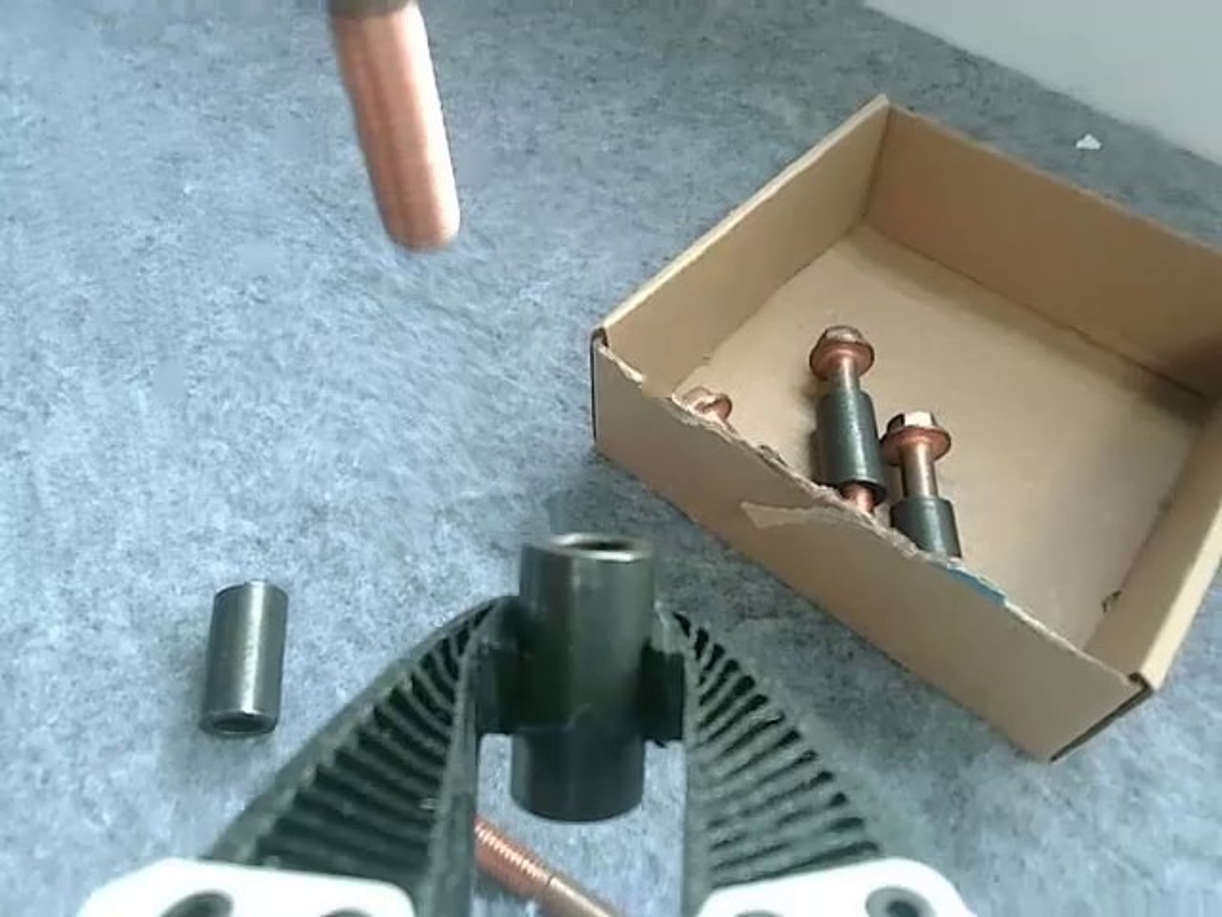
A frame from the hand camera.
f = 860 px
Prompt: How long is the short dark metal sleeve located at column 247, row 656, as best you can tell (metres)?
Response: 0.038 metres.

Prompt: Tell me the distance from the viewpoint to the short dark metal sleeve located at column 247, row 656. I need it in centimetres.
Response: 21.0 centimetres.

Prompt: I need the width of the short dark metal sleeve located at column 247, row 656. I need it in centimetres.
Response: 1.8 centimetres.

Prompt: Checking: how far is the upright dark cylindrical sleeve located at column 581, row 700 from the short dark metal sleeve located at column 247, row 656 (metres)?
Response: 0.131 metres.

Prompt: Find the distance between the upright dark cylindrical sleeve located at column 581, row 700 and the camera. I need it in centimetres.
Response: 11.4 centimetres.

